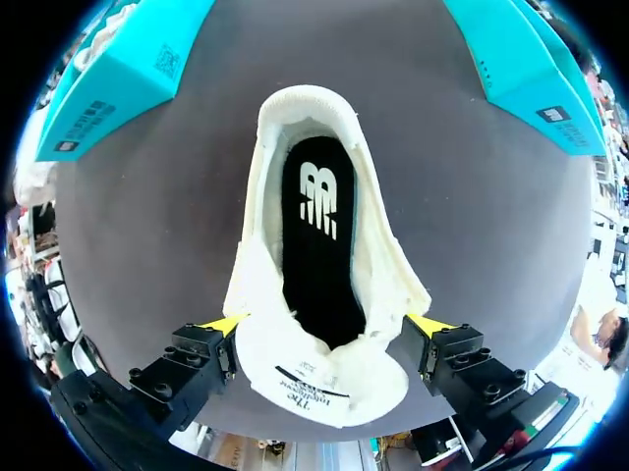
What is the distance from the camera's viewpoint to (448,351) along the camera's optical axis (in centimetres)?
6.3

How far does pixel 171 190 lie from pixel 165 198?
13 millimetres

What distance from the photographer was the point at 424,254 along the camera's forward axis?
21.0 cm

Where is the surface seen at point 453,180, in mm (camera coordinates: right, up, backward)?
(140, 69, -195)

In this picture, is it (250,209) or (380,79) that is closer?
(250,209)

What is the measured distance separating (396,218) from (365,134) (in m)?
0.090

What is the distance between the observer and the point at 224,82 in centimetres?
16.1

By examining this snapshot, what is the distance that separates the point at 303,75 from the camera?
0.542ft

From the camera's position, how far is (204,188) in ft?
0.610

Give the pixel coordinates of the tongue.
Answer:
[325,378]

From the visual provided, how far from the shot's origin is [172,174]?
17.9 centimetres

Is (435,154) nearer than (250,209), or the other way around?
(250,209)

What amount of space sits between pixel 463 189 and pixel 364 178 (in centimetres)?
16.7

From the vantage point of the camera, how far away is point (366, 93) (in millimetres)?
173

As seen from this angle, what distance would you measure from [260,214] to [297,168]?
0.055m

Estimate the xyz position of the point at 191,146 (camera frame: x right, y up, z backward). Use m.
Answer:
(-0.152, 0.105, -0.175)

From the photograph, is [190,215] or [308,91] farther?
[190,215]

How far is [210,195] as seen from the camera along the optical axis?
188 mm
